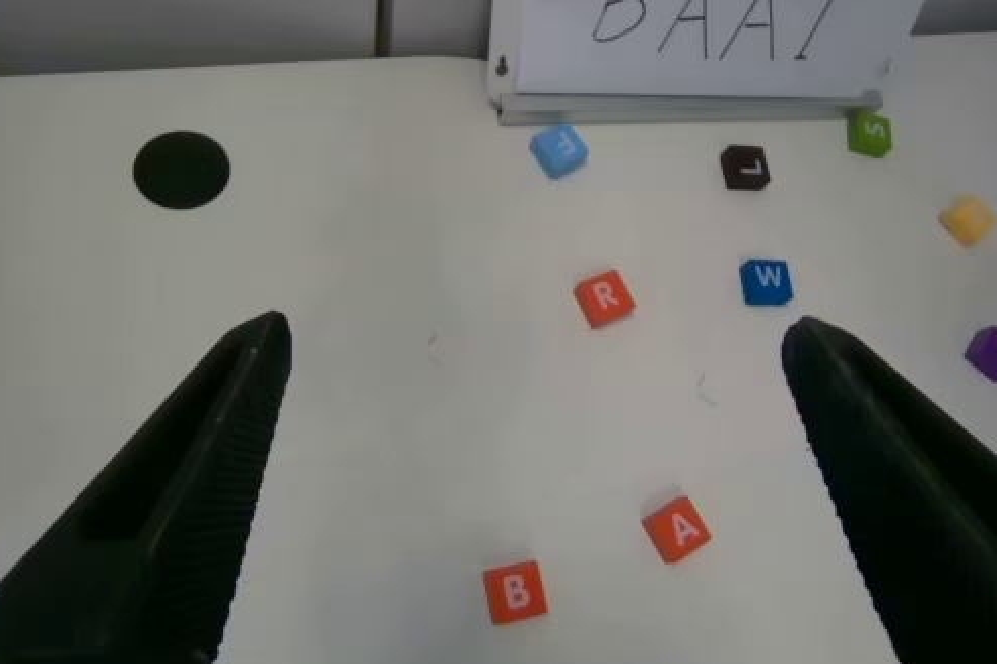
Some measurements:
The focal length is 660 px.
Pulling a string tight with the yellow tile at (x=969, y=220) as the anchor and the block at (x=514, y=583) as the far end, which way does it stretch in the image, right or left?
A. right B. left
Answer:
B. left
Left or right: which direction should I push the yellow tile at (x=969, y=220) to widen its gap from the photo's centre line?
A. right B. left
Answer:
A. right
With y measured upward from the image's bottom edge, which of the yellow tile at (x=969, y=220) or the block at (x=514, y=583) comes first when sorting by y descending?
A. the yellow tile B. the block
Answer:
A. the yellow tile
